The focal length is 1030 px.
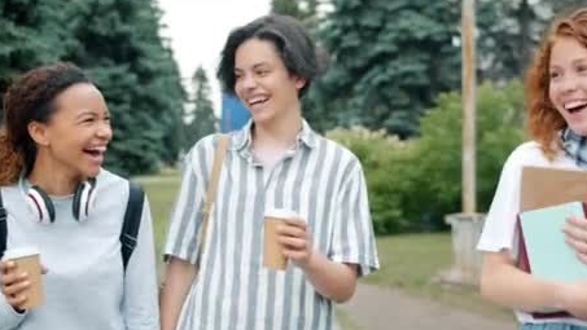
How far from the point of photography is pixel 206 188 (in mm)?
3131

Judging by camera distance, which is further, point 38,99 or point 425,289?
point 425,289

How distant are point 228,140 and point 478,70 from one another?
34.1 m

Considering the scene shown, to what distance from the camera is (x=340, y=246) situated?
9.91 ft

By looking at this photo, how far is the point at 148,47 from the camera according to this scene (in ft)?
110

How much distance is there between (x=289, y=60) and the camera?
10.2 ft

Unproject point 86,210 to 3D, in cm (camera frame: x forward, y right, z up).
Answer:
(305, -61, -13)

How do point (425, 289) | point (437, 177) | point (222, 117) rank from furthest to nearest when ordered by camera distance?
point (437, 177) > point (222, 117) > point (425, 289)

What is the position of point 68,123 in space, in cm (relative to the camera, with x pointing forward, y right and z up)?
(314, -69, 13)

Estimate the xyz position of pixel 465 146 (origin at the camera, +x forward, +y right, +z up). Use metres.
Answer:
(14.18, 2.38, 0.25)

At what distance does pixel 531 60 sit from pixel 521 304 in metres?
0.84

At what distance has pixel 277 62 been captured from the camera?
123 inches

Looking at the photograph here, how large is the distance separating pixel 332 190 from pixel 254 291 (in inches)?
14.9

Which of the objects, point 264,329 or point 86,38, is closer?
point 264,329

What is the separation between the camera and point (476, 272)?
13.8 metres

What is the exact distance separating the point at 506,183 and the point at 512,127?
19422 mm

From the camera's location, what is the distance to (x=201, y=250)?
316 cm

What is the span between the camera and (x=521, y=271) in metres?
2.81

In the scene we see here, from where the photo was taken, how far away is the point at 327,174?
307 centimetres

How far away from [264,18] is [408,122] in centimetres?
2919

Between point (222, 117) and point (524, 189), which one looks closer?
point (524, 189)

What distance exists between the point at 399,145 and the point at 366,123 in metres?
8.53

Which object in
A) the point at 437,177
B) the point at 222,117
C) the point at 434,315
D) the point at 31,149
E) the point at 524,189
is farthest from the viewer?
the point at 437,177
